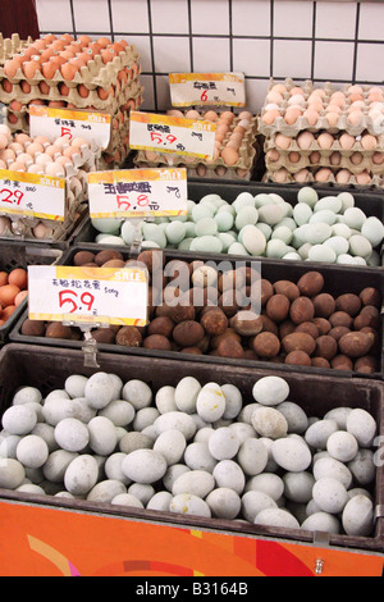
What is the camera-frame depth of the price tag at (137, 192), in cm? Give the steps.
Opposite edges: (88, 195), (187, 191)
Actual size across the line of sight ≈ 32.3 cm
Apparent size = √((187 − 88)² + (195 − 191)²) = 99 px
Focal length ≈ 630 px
Distance = focal length × actual size ÷ apparent size = 630 × 32.3 ÷ 99 = 205.5 cm
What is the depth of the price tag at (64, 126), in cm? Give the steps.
Opposite edges: (28, 118), (110, 133)
Actual size across the line of sight ≈ 32.3 cm
Apparent size = √((110 − 28)² + (133 − 118)²) = 83 px
Distance = focal length × actual size ÷ apparent size = 630 × 32.3 ÷ 83 = 245.2 cm
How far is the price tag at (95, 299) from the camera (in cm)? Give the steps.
Opposite edges: (28, 295), (148, 297)
Actual size across the line of sight ≈ 30.9 cm
Apparent size = √((148 − 28)² + (297 − 295)²) = 120 px
Distance = focal length × actual size ÷ apparent size = 630 × 30.9 ÷ 120 = 162.2 cm
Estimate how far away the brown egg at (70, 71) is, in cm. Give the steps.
Opposite edges: (69, 62), (69, 81)
Actual size across the line of sight ≈ 7.3 cm
Apparent size = 81 − 62 = 19 px
Distance = focal length × actual size ÷ apparent size = 630 × 7.3 ÷ 19 = 242.1 cm
